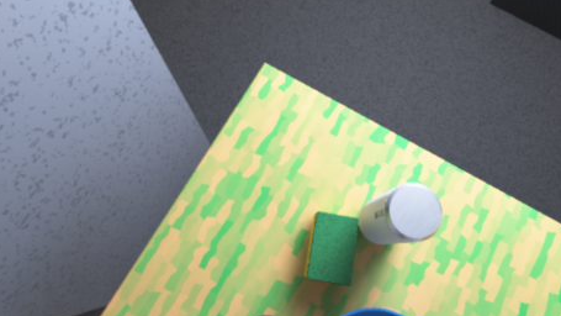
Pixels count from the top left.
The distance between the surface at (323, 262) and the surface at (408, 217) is 129mm.
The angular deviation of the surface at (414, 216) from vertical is 90°.
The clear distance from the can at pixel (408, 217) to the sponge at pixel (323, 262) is 7mm.
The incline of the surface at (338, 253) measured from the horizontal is 0°.
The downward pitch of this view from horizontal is 74°.
